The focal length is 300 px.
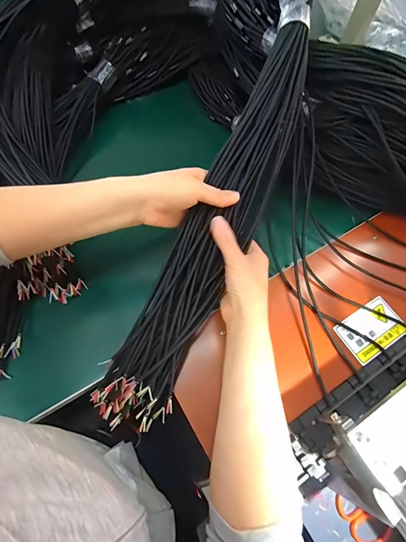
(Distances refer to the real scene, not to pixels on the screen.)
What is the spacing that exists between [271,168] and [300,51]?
130 mm

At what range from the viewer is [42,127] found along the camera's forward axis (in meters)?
0.467

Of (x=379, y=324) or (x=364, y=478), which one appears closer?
(x=364, y=478)

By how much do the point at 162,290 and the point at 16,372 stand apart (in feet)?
0.663

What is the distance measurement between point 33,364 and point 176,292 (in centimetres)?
20.1

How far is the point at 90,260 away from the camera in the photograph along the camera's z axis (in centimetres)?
42.3

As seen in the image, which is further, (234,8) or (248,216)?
(234,8)

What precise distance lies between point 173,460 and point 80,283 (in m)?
0.458

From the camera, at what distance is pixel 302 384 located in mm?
354

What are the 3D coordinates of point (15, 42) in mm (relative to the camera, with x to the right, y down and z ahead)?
(-294, -359, 470)

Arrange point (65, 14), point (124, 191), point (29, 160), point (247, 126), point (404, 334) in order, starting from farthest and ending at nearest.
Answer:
point (65, 14) → point (29, 160) → point (404, 334) → point (247, 126) → point (124, 191)

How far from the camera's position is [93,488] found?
23.2cm

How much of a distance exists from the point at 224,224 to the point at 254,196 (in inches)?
2.33

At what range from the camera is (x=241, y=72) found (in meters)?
0.475

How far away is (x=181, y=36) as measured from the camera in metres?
0.520

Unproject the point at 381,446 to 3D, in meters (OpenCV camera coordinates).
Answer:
(0.160, 0.157, 0.269)

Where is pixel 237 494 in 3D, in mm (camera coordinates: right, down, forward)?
(29, 187, 253)

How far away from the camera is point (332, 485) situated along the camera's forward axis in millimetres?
424

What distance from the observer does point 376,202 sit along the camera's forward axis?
0.451 m

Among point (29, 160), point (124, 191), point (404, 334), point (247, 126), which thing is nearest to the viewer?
point (124, 191)

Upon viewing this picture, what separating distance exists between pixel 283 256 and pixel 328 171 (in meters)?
0.135

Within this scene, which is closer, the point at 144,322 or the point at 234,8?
the point at 144,322

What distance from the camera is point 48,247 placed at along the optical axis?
312mm
